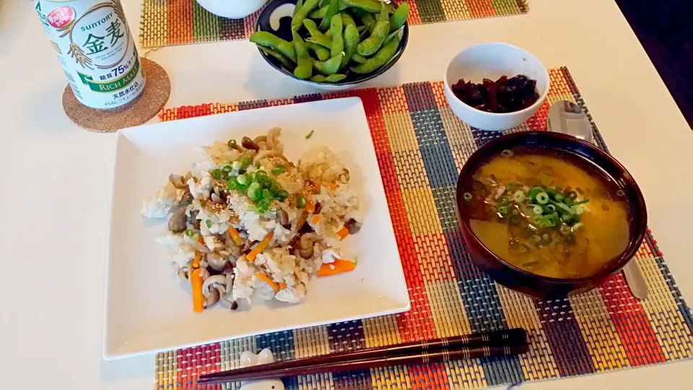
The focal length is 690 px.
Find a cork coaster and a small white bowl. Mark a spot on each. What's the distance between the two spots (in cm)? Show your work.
Cork coaster: pixel (125, 111), depth: about 58.2 cm
Small white bowl: pixel (493, 70), depth: about 58.1 cm
Difference across the image: about 31.1 cm
Depth difference = 58.2 - 58.1 = 0.1 cm
Straight-line distance = sqrt(difference across the image^2 + depth difference^2) = sqrt(31.1^2 + 0.1^2) = 31.1 cm
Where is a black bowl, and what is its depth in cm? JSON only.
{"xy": [525, 276], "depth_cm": 43.8}
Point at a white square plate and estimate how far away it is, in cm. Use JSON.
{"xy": [157, 282], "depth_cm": 48.0}
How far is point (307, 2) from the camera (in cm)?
58.4
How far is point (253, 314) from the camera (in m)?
0.462
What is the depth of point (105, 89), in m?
0.553
